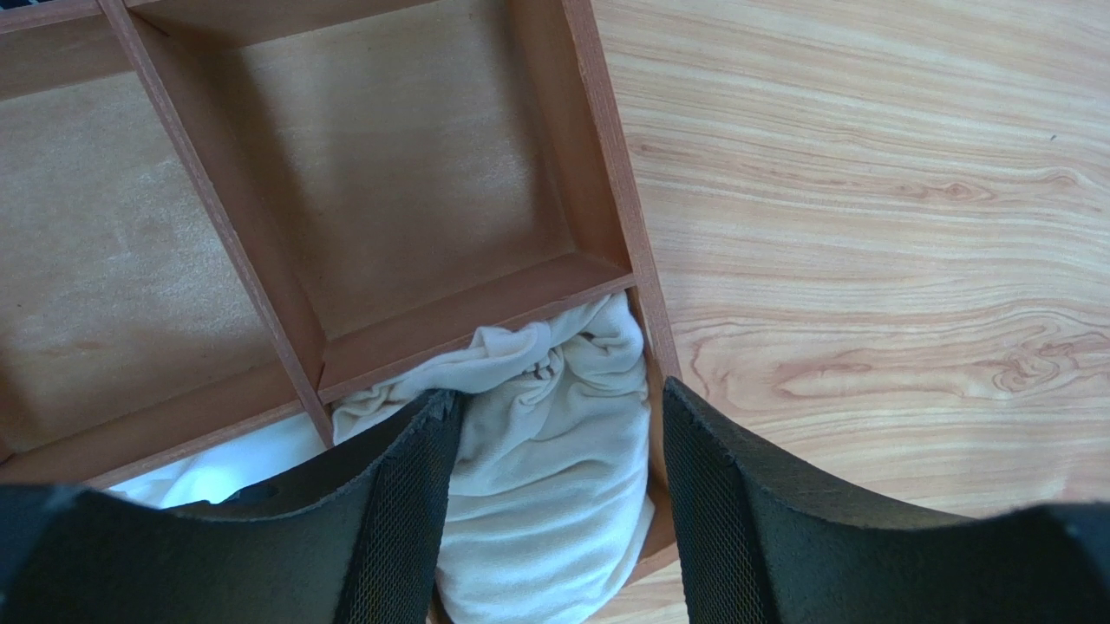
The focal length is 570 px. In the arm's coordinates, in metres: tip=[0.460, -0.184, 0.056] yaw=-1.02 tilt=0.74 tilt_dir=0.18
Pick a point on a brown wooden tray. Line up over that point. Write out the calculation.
Brown wooden tray: at (603, 157)
Where the gripper would land: (560, 389)
Offset right in the picture ~ 0.012 m
Offset up in the picture ~ 0.060 m
Picture right, in the arm's axes = (cos(yaw), sin(yaw)) = (cos(-1.02), sin(-1.02)) = (0.523, -0.852)
Picture up, in the arm's axes = (-sin(yaw), cos(yaw)) = (0.852, 0.523)
Move = offset right * picture right + offset up * picture up = 0.012 * (0.523, -0.852) + 0.060 * (0.852, 0.523) = (0.057, 0.021) m
New position = tip + move = (0.460, -0.184) + (0.057, 0.021) = (0.517, -0.163) m
Distance to move = sqrt(0.057**2 + 0.021**2) = 0.061 m
Lined up to begin with (within 0.02 m)? 0.061 >= 0.02, so no
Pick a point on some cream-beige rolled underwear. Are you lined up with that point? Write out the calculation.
Cream-beige rolled underwear: at (555, 481)
Where the gripper would land: (560, 389)
Offset right in the picture ~ -0.004 m
Offset up in the picture ~ -0.021 m
Picture right, in the arm's axes = (cos(yaw), sin(yaw)) = (cos(-1.02), sin(-1.02)) = (0.523, -0.852)
Picture up, in the arm's axes = (-sin(yaw), cos(yaw)) = (0.852, 0.523)
Move = offset right * picture right + offset up * picture up = -0.004 * (0.523, -0.852) + (-0.021) * (0.852, 0.523) = (-0.020, -0.008) m
New position = tip + move = (0.460, -0.184) + (-0.020, -0.008) = (0.440, -0.192) m
Distance to move = sqrt((-0.020)**2 + (-0.008)**2) = 0.022 m
Lined up (within 0.02 m)? 0.022 >= 0.02, so no
